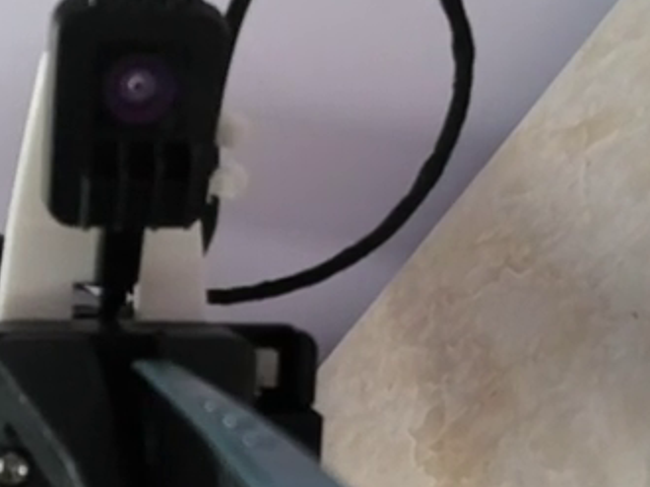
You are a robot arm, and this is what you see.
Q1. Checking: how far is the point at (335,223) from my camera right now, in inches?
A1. about 29.2 in

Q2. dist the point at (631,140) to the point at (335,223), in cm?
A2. about 26.7 cm

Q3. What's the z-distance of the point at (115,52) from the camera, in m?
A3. about 0.196 m

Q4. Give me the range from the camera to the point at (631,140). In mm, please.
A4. about 526 mm

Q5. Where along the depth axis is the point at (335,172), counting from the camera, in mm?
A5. about 725 mm

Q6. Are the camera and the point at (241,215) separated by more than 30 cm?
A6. yes

